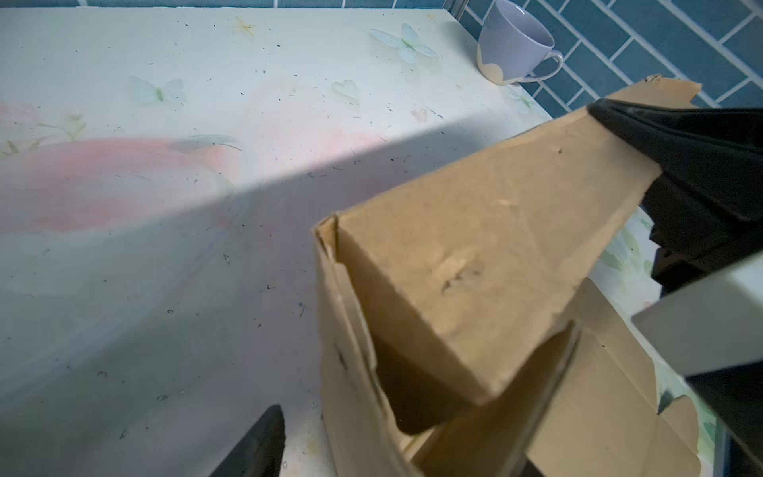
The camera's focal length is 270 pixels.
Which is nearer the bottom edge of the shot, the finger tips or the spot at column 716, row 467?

the spot at column 716, row 467

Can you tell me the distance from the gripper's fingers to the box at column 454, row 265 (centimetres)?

approx. 6.1cm

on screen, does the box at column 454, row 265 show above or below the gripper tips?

above

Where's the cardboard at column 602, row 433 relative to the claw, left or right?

right

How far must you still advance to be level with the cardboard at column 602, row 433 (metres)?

approx. 0.084m

